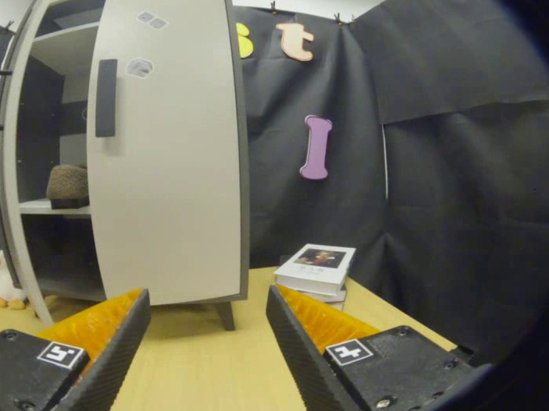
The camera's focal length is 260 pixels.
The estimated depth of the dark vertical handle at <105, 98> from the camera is 10.6 inches.
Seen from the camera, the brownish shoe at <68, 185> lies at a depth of 11.7 inches.
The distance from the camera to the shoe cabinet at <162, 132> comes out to 13.3 inches.
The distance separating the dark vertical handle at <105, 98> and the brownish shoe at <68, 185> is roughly 6.8 inches.
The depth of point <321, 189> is 40.9 inches.
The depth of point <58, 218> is 20.0 inches.
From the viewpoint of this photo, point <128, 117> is 12.1 inches away.
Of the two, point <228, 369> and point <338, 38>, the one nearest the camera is point <228, 369>.
